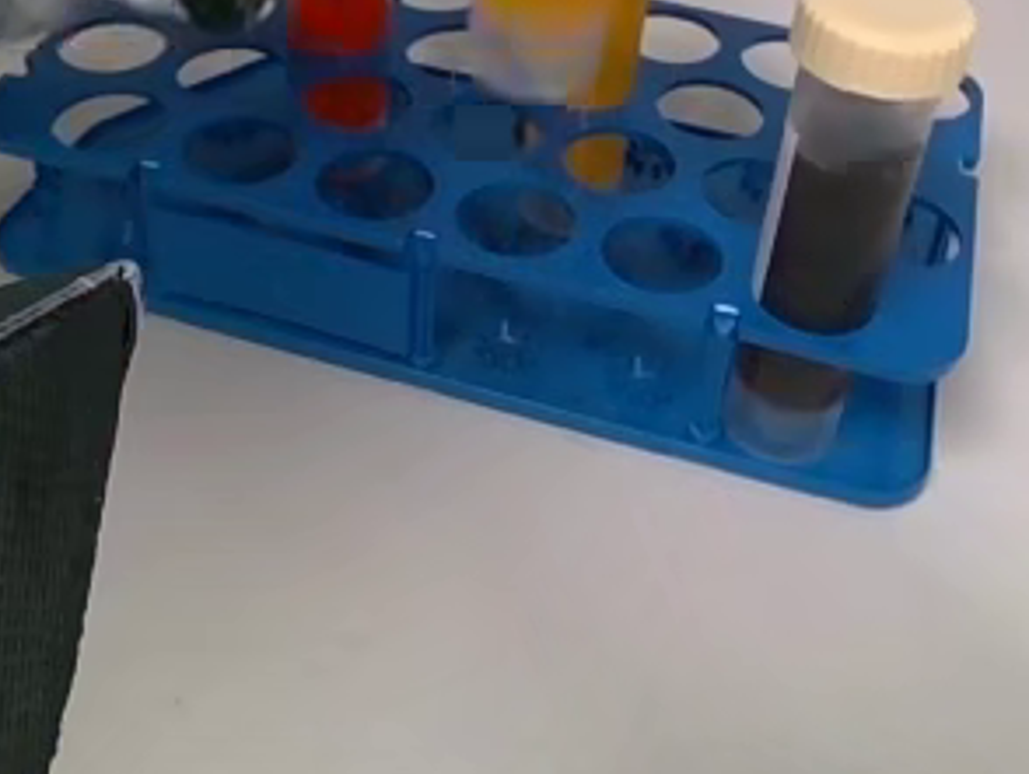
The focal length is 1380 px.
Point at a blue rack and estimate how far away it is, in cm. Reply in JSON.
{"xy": [428, 250], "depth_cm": 31.1}
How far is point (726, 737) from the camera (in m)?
0.268
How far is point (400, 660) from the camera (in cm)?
27.7
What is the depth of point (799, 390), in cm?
29.8
